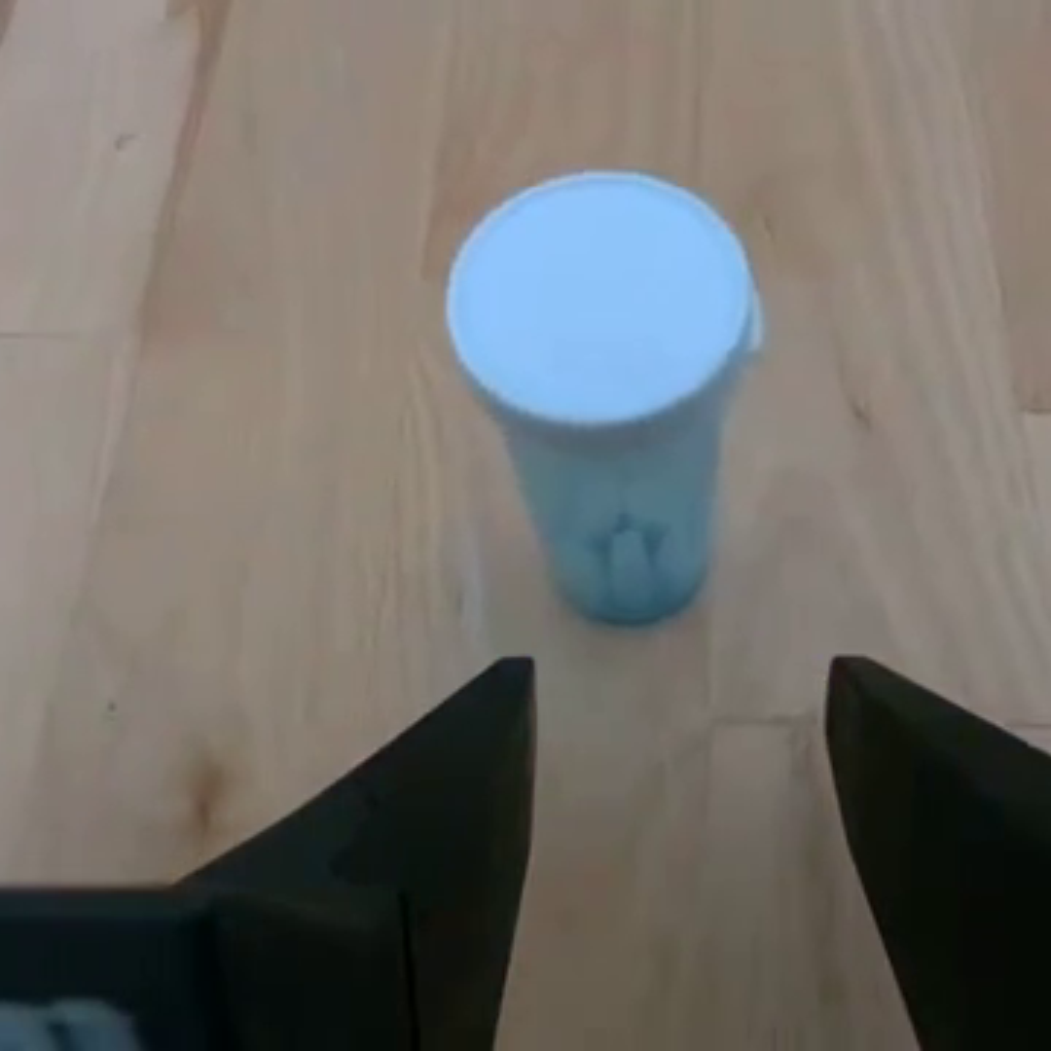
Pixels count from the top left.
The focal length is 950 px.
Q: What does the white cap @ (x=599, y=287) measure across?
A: Roughly 2.6 centimetres
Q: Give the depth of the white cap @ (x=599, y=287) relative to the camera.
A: Roughly 8.0 centimetres
